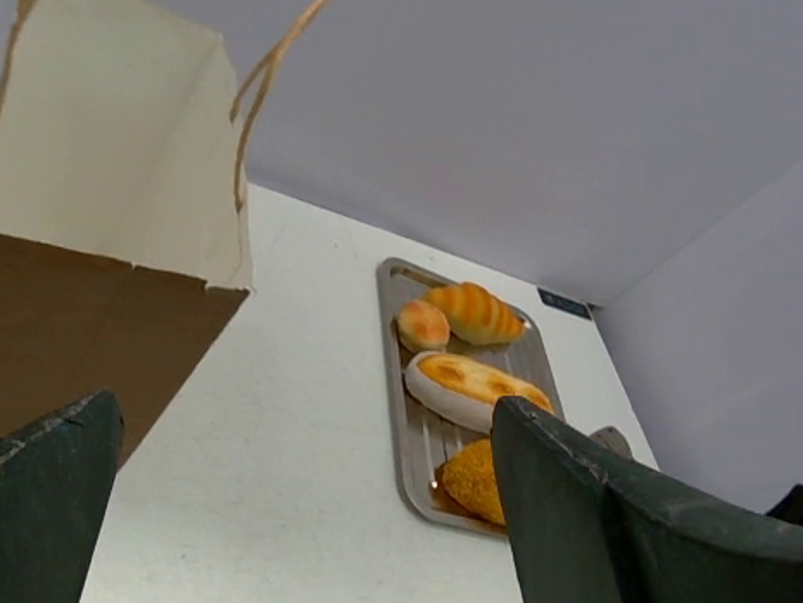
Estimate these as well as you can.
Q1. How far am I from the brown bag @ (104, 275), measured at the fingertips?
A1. 16.7 centimetres

